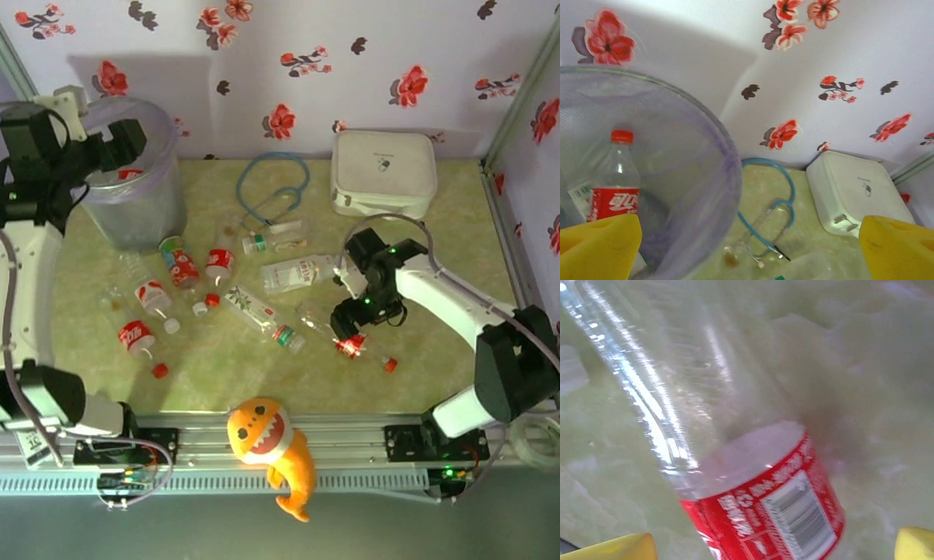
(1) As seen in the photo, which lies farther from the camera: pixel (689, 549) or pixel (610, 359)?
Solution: pixel (689, 549)
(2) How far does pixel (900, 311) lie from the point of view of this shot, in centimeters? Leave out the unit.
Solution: 12.4
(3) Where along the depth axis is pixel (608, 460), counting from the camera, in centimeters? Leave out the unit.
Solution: 18.8
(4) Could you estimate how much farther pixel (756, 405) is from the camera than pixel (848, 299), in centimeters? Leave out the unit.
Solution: 2.4
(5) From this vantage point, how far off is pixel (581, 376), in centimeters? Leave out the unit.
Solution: 14.7
